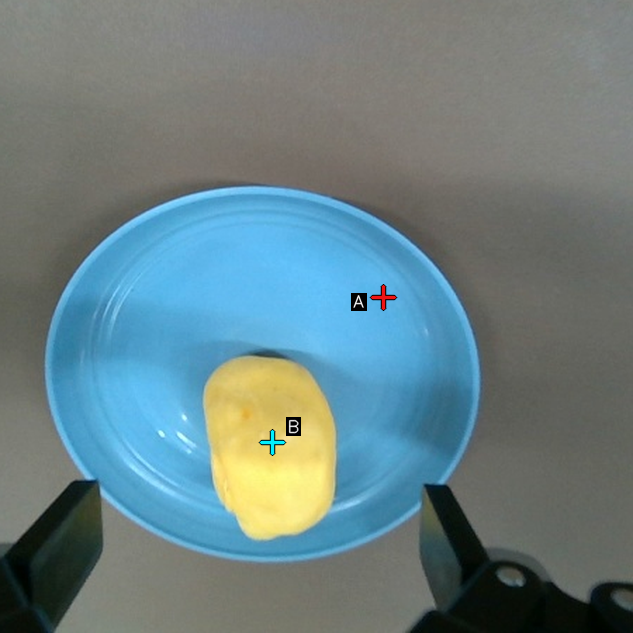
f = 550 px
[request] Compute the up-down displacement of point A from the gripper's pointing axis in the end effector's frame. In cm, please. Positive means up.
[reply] +5.0
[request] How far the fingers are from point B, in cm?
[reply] 7.0
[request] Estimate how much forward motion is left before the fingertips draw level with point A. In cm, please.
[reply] 8.7
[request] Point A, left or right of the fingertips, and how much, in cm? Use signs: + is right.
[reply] +4.8
